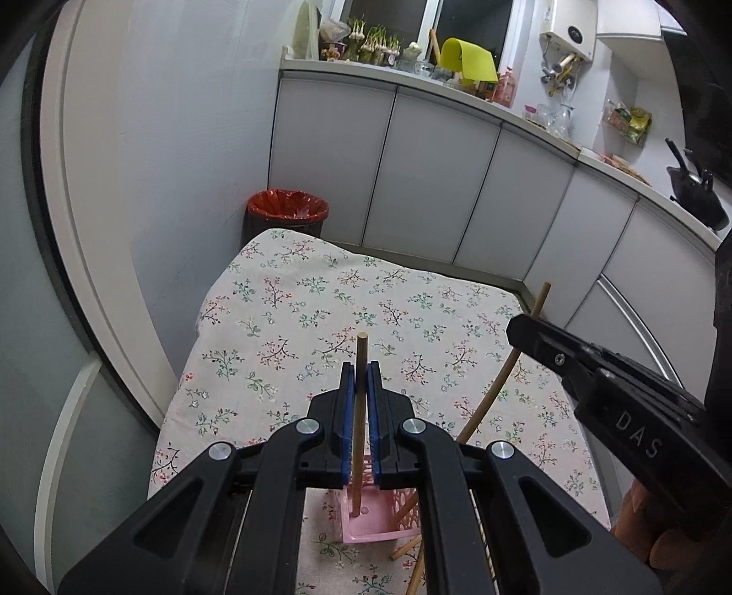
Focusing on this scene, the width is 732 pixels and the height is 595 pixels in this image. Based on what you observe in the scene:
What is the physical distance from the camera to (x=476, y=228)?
105.4cm

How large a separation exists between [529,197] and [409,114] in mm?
584

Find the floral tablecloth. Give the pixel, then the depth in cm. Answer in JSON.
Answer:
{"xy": [320, 311], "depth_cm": 44.6}

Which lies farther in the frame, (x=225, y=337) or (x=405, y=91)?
(x=405, y=91)

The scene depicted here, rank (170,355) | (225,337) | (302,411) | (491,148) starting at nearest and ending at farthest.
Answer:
1. (302,411)
2. (225,337)
3. (170,355)
4. (491,148)

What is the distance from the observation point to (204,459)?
0.059 m

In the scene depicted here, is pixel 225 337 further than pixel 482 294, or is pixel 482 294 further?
pixel 482 294

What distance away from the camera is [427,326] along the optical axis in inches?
18.60

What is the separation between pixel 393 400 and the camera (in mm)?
91

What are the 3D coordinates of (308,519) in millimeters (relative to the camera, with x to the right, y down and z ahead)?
(-53, 217, 217)

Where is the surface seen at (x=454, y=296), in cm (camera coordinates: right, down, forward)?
(18.9, -1.3, 55.1)

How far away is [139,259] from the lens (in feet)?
1.133

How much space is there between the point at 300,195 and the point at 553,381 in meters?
0.911

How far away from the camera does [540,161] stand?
0.843 metres

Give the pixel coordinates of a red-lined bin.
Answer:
[288,213]

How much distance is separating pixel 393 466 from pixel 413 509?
20.3 centimetres

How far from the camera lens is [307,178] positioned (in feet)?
3.091

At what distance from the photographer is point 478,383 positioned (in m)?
0.395

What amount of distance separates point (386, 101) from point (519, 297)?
1053mm

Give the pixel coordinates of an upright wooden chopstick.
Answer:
(359,412)

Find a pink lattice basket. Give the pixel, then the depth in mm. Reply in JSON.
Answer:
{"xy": [366, 527], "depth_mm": 218}
